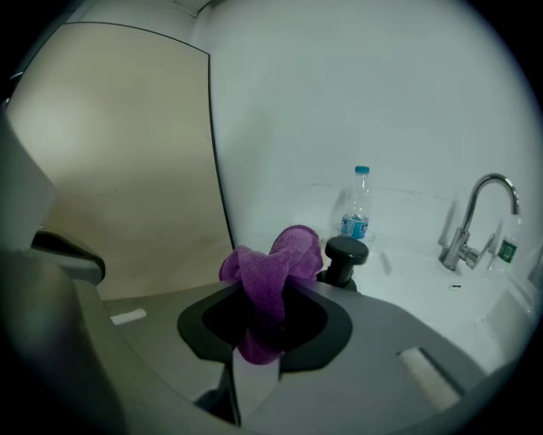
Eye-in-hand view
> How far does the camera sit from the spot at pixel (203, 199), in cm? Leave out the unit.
48.6
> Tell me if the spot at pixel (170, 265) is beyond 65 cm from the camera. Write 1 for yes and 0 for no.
0
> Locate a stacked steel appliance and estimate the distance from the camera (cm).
Not in this picture
